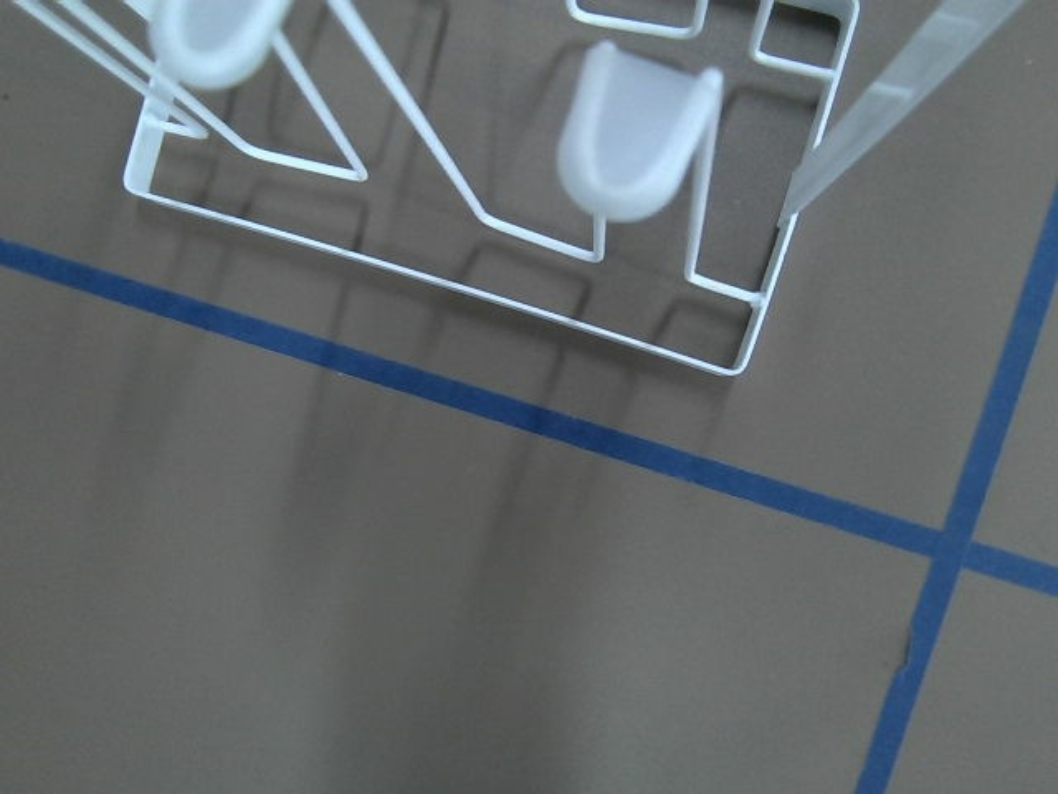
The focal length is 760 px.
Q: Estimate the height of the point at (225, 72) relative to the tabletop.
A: 0.160m
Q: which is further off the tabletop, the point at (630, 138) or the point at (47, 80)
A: The point at (630, 138)
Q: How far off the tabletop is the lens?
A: 0.272m
